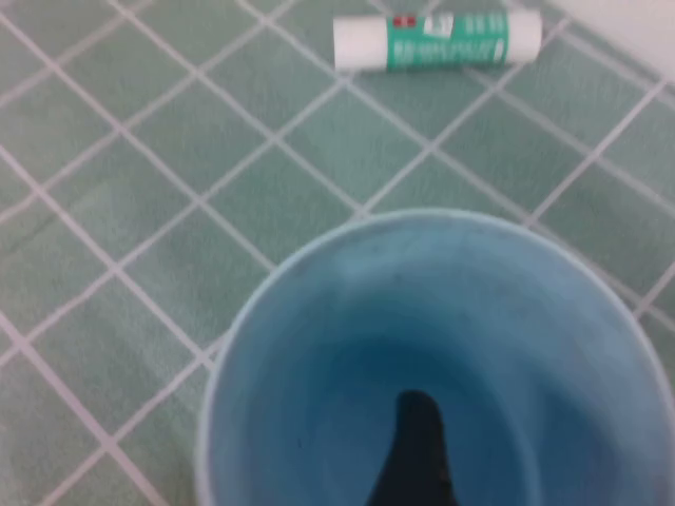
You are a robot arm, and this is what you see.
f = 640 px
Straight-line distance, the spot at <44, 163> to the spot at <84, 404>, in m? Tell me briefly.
Just about 0.111 meters.
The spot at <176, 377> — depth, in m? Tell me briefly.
0.241 meters or so.
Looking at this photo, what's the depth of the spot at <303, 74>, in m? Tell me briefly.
About 0.301 meters from the camera.
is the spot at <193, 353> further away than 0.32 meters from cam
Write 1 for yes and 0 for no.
0
